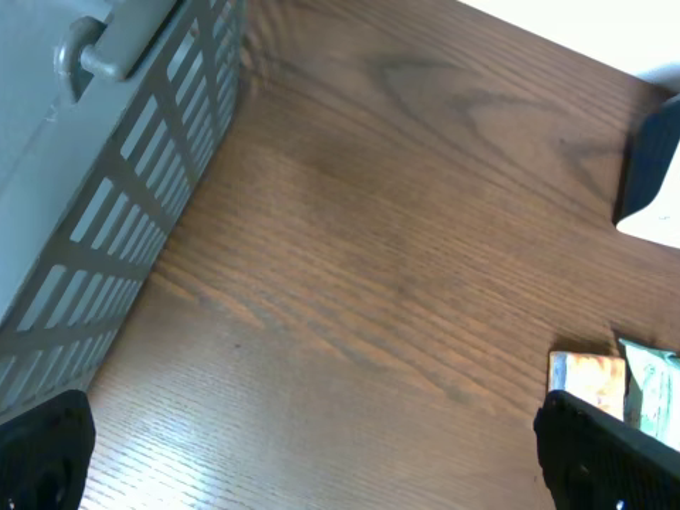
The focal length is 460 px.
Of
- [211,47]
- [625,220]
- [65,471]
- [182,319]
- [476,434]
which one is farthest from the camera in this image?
[625,220]

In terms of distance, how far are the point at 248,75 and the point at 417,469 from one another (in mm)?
358

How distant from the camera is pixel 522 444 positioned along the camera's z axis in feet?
1.297

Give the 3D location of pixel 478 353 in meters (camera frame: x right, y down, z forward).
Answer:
(0.116, 0.084, 0.398)

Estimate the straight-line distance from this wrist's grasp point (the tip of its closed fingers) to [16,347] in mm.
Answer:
134

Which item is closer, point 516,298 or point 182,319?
point 182,319

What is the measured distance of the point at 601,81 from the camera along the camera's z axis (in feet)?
1.494

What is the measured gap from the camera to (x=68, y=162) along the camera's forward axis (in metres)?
0.151

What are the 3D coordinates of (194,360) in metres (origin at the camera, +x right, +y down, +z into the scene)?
(-0.114, 0.083, 0.353)

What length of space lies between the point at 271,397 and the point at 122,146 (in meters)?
0.244

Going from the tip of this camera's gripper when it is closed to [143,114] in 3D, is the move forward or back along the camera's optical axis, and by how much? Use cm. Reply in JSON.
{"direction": "forward", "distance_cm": 8.8}

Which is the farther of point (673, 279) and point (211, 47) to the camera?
point (673, 279)

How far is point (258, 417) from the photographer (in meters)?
0.357

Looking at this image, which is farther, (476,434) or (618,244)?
(618,244)

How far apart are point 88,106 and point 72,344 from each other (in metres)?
0.138

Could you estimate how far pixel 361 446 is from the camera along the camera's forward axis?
1.211 feet

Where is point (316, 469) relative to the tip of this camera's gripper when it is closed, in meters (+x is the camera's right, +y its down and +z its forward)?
(-0.012, 0.135, 0.265)

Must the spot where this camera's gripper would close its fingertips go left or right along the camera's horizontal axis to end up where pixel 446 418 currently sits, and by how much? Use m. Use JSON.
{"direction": "right", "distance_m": 0.095}

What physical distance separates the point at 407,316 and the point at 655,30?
32.6 cm

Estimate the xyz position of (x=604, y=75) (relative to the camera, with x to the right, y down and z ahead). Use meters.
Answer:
(0.254, -0.173, 0.457)

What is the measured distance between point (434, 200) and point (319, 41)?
0.174m

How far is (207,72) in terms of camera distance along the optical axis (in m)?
0.242

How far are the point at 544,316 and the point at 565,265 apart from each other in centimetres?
5.1

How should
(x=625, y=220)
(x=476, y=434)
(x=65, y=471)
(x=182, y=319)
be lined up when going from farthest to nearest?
(x=625, y=220) > (x=476, y=434) > (x=182, y=319) > (x=65, y=471)

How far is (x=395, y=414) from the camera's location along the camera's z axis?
1.240 ft

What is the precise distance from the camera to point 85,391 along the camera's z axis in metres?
0.332

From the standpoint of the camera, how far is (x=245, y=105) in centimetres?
38.8
